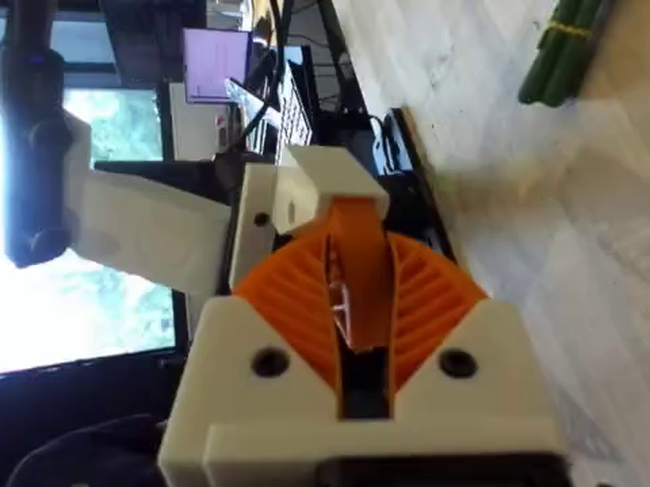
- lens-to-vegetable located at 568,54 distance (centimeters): 24.7
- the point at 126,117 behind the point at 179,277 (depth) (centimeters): 300.7
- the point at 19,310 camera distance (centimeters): 280.2
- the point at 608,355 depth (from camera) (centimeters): 26.2
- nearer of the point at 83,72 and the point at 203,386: point at 203,386
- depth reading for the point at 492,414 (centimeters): 9.6
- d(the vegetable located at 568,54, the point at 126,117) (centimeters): 344.4
